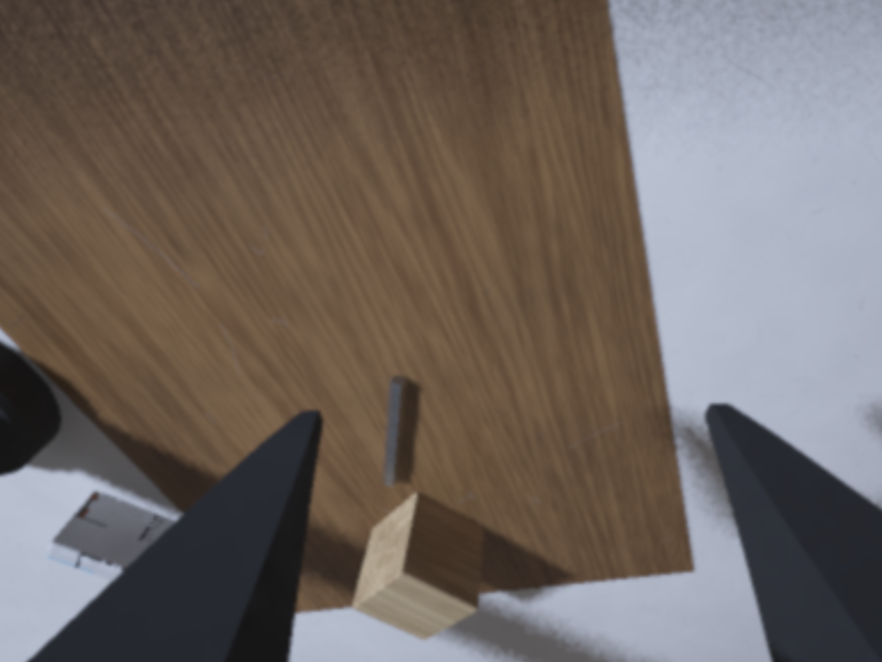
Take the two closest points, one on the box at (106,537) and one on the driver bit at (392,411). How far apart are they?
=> 5.3 in
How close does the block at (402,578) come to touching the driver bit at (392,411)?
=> 0.5 in
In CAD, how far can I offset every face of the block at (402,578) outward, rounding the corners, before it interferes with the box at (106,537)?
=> 4.4 in
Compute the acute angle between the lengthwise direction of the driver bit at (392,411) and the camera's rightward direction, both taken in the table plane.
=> 84°
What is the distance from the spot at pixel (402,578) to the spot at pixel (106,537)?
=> 6.8 in
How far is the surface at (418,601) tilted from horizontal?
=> 0°
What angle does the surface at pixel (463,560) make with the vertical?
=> 0°
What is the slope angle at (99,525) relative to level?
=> 90°
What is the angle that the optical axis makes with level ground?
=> 55°
